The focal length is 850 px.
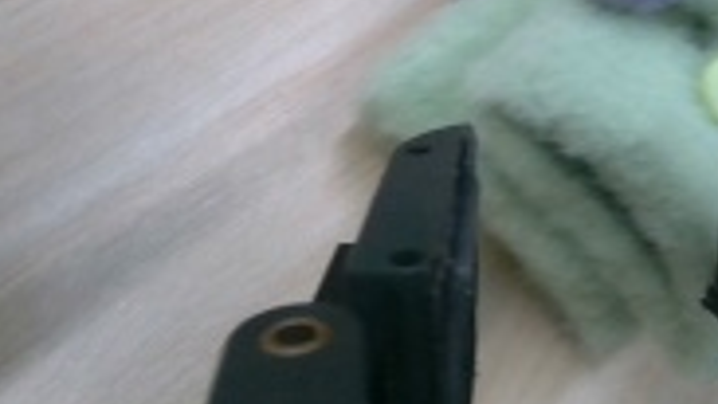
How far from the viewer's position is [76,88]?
5.22 inches

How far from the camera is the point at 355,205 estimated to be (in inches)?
5.34

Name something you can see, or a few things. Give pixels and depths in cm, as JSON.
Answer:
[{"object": "soft toy", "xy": [688, 56], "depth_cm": 12.0}]

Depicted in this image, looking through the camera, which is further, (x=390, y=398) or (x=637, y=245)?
(x=637, y=245)

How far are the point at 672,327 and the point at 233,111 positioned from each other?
0.077 m

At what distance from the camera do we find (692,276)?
0.109 meters

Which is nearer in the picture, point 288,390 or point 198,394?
point 288,390

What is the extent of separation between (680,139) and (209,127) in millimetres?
70

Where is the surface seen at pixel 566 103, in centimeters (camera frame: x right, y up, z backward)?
(3.0, 1.4, -11.8)

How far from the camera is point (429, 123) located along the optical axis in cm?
13.5

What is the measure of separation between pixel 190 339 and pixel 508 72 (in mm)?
58

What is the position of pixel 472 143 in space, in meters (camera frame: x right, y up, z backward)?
(0.013, 0.007, -0.098)

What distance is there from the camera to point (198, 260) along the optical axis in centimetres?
12.7

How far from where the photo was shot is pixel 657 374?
0.136m

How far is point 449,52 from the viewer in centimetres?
13.7

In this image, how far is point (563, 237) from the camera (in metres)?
0.129

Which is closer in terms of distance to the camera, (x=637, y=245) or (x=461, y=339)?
(x=461, y=339)

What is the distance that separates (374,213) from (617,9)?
0.196 ft
